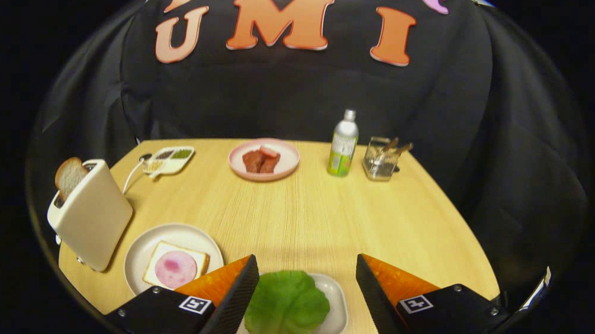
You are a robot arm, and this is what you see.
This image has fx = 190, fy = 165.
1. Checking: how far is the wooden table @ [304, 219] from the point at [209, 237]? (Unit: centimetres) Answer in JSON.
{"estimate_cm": 17.4}
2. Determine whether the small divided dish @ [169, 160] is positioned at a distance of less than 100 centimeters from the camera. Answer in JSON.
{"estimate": true}
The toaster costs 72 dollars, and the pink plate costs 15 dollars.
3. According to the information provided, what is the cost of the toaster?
72 dollars
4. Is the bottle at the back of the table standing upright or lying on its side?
Standing upright
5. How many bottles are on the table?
There is one bottle on the table.
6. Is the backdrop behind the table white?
No, it is black.
